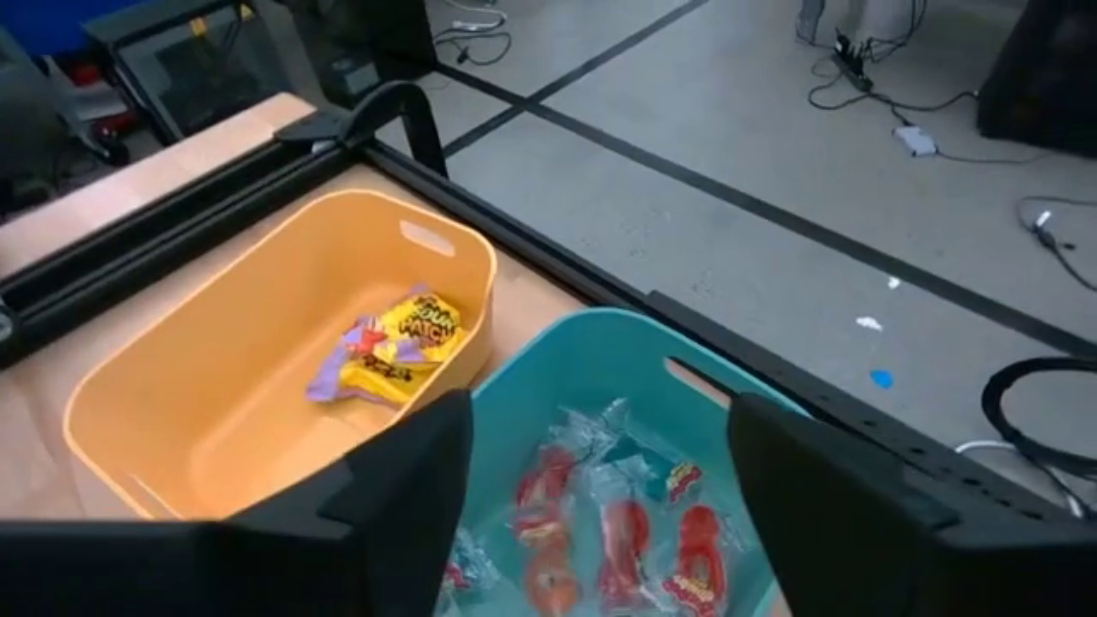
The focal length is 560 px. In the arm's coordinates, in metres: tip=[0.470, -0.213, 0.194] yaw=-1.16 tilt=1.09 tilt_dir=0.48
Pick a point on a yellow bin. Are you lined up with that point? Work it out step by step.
Yellow bin: pixel (257, 343)
Going straight down, the gripper lands: below the image
Gap right in the image ~ -0.213 m
Gap up in the image ~ 0.154 m
Image right, in the arm's axes = (cos(yaw), sin(yaw)) = (cos(-1.16), sin(-1.16)) = (0.399, -0.917)
Image up, in the arm's axes = (-sin(yaw), cos(yaw)) = (0.917, 0.399)
Move = gap right * image right + gap up * image up = -0.213 * (0.399, -0.917) + 0.154 * (0.917, 0.399) = (0.056, 0.257) m
Goal = tip + move = (0.470, -0.213) + (0.056, 0.257) = (0.526, 0.044) m
Distance to move = sqrt(0.056**2 + 0.257**2) = 0.263 m
Lined up (within 0.02 m)? 0.263 >= 0.02, so no
